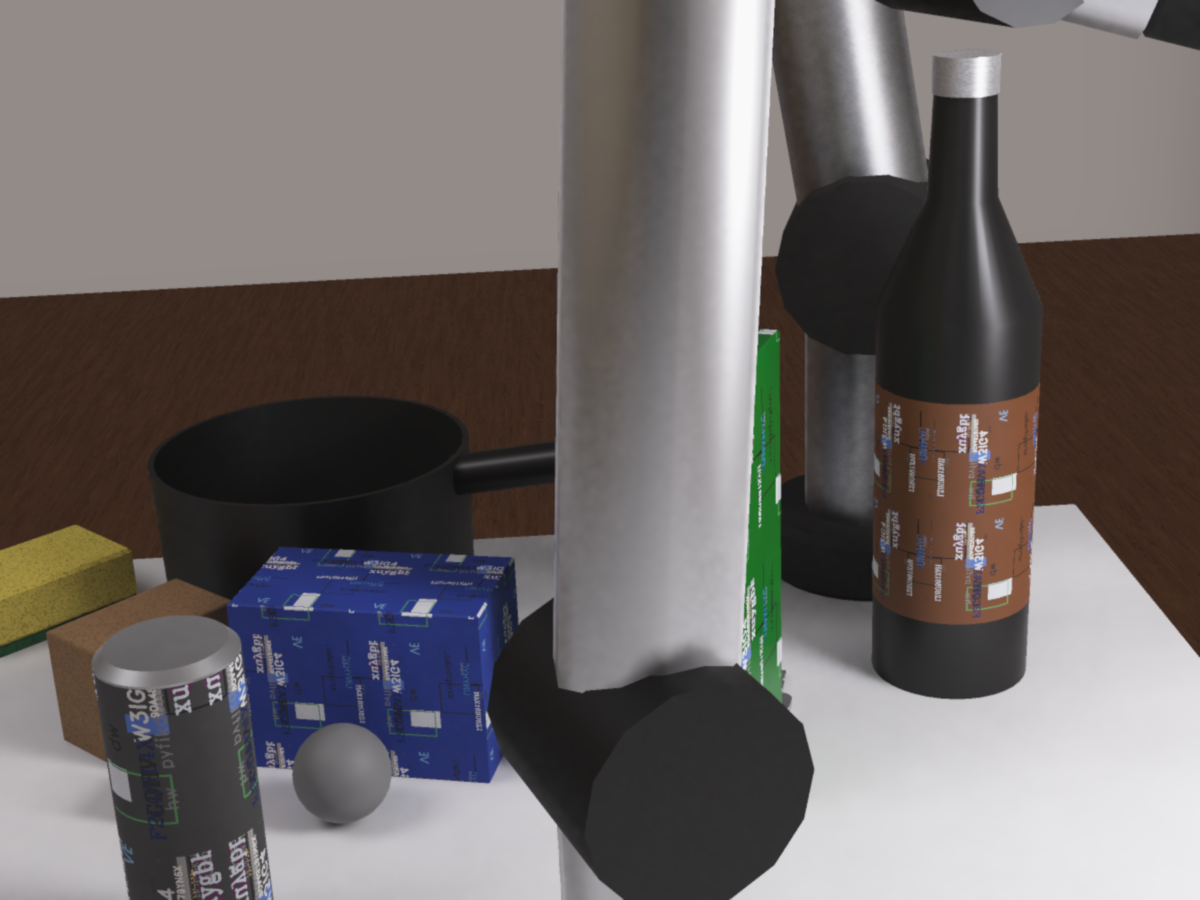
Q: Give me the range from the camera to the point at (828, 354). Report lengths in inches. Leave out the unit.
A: 36.7
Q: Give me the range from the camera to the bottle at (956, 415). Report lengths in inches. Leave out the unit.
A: 31.2
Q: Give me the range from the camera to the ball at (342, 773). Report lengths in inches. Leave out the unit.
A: 29.1
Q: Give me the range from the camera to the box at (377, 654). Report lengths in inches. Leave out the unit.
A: 30.5
